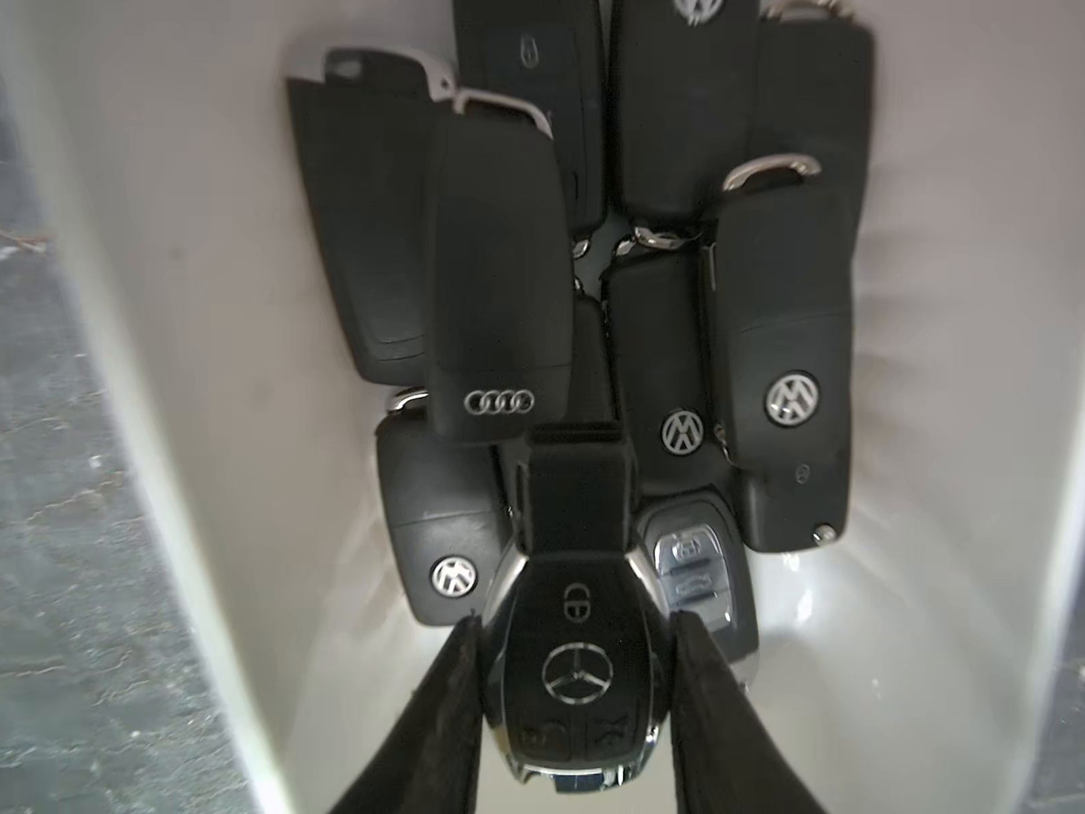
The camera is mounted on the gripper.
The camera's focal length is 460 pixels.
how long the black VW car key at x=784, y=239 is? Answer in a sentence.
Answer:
Measured along its longest side, the black VW car key at x=784, y=239 is about 10.3 cm.
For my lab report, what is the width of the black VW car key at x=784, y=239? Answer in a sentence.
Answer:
The span of the black VW car key at x=784, y=239 from edge to edge is 3.3 cm.
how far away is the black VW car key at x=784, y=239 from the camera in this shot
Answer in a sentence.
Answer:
The distance between the lens and the black VW car key at x=784, y=239 is 10.1 cm.
